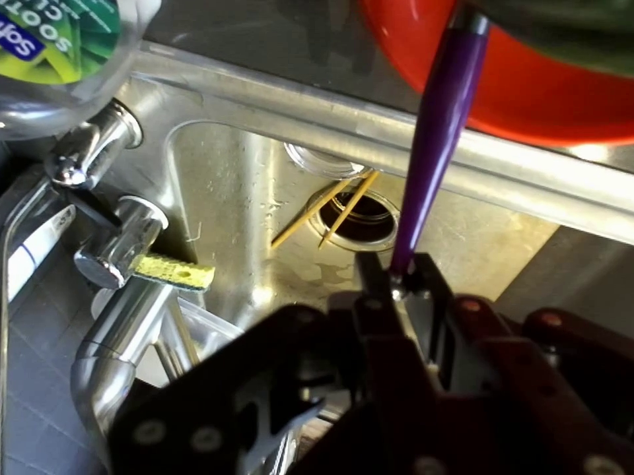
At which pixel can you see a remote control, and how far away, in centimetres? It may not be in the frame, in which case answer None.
None
Find the red bowl and give the pixel. It may not be in the frame, in which case answer None.
(547, 125)
Find the purple handle and give the pixel. It may not be in the frame, in which case answer None.
(438, 131)
